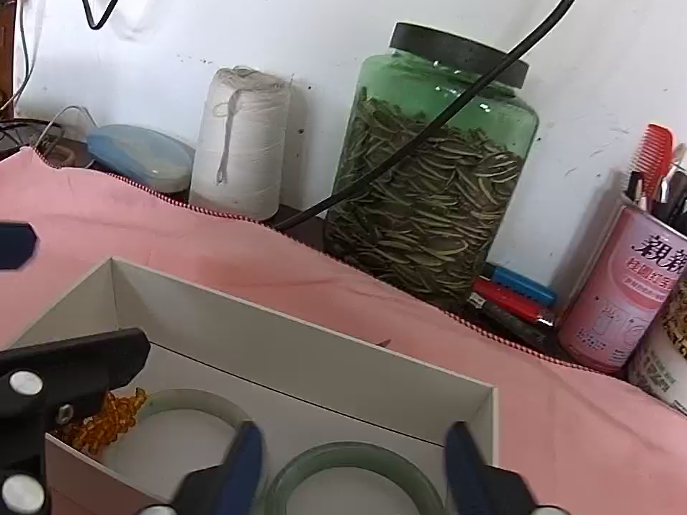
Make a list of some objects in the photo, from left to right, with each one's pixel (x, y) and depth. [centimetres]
green jade bangle: [212, 404]; 18.3 cm
white thread spool: [238, 166]; 29.9 cm
green plastic jar: [427, 227]; 25.2 cm
red comb: [652, 158]; 23.8 cm

